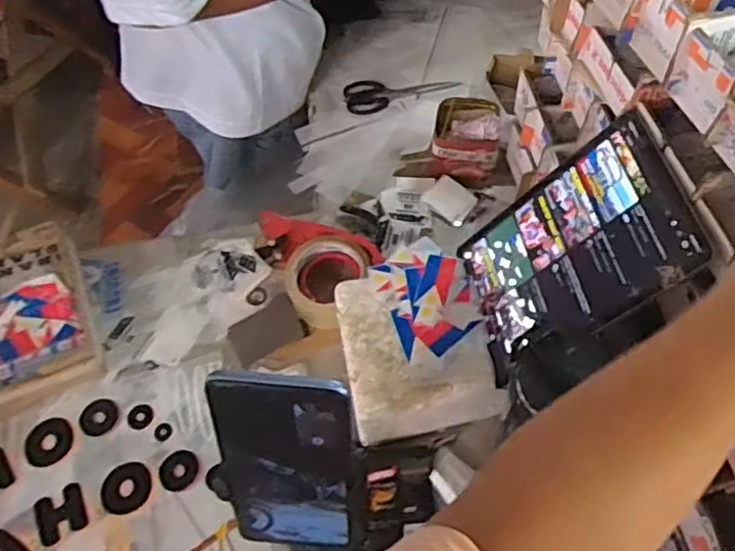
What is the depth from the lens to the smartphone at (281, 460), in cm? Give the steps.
Edge pixels: (281, 374), (281, 544)
Real size parallel to the image plane ≈ 10.0 cm
Apparent size = 544 − 374 = 170 px
Focal length ≈ 660 px
Depth = focal length × real size ÷ apparent size = 660 × 10.0 ÷ 170 = 38.8 cm
